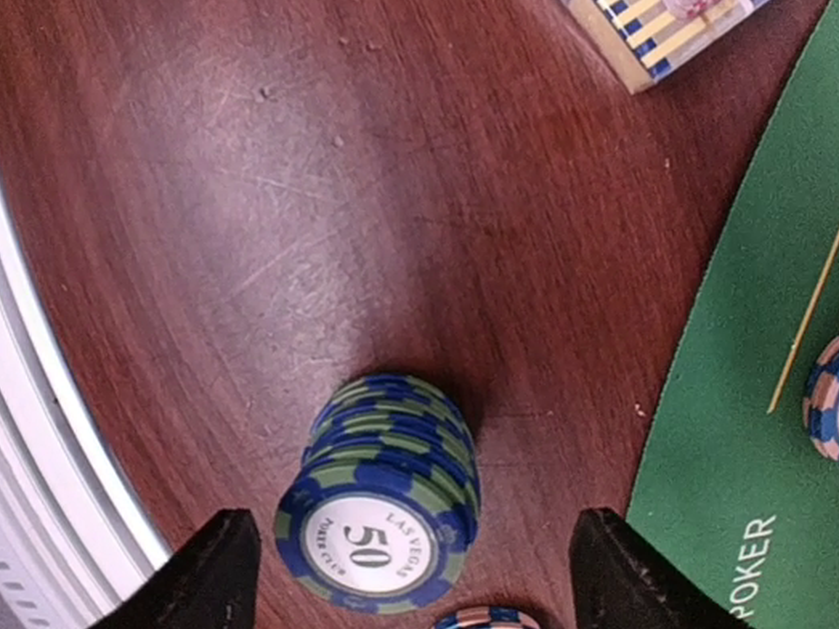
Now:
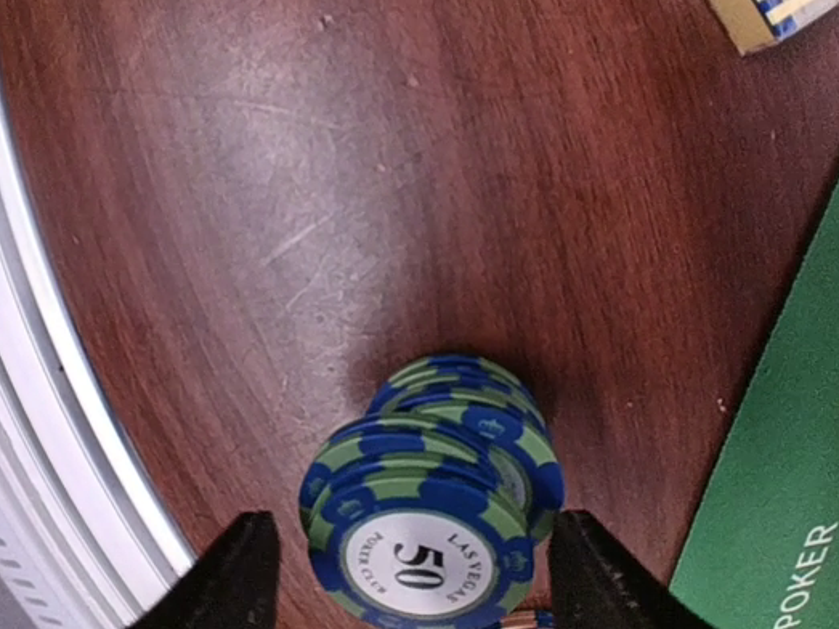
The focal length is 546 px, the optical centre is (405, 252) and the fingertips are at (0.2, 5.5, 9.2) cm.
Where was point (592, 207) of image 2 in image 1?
[500, 240]
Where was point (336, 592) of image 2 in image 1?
[304, 578]
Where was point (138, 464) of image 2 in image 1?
[128, 485]
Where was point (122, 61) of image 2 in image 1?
[97, 131]
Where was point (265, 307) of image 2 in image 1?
[227, 339]
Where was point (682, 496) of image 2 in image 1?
[612, 495]
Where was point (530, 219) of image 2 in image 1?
[445, 253]
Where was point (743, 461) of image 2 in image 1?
[667, 460]
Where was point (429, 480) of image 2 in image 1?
[362, 467]
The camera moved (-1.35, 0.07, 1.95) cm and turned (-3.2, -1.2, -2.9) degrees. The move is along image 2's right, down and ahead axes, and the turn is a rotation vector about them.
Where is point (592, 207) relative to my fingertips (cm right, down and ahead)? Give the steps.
In image 1: (500, 240)
Lens distortion: too large to triangulate
Depth by eye ≈ 11.0 cm
Right of the camera = (x − centre x) × depth / focal length = (592 − 405) × 11.0 / 546 = 3.8 cm
Down from the camera = (y − centre y) × depth / focal length = (207 − 252) × 11.0 / 546 = -0.9 cm
Offset = (right, down, depth) − fingertips = (3.8, -0.9, 11.0) − (0.2, 5.5, 9.2) = (3.6, -6.4, 1.8) cm
Would the fingertips close on that exact spot? no
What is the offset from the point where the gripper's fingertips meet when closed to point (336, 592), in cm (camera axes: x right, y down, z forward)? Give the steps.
In image 1: (304, 578)
Lens distortion: large, but it has little effect on this depth
Without the rotation = (304, 578) rotated by (3.2, 1.2, 2.9) degrees = (304, 532)
Disparity in y = 532 − 592 = -60 px
Pixels from centre = 532 − 252 = 280 px
Depth = (focal length × move down − pixels from centre × move ahead) / disparity = (546 × 0.07 − 280 × 1.95) / (-60) = (38.22 − 546) / (-60) = -507.78 / (-60) = 8.5 cm
Right of the camera ≈ -1.3 cm
Down from the camera ≈ 6.1 cm
Offset = (right, down, depth) − fingertips = (-1.3, 6.1, 8.5) − (0.2, 5.5, 9.2) = (-1.5, 0.6, -0.7) cm
Would the fingertips close on that exact spot? yes
